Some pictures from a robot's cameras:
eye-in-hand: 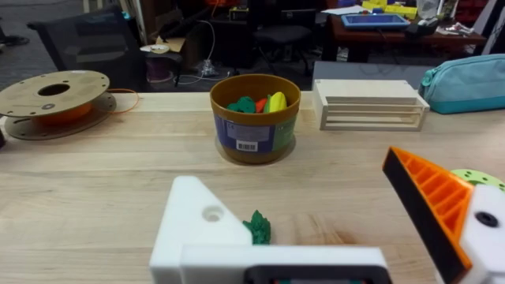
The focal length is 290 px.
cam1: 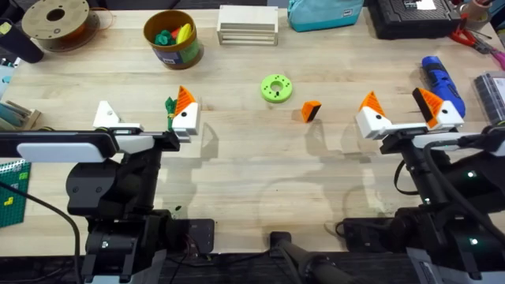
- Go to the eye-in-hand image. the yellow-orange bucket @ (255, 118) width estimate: 12.0 cm
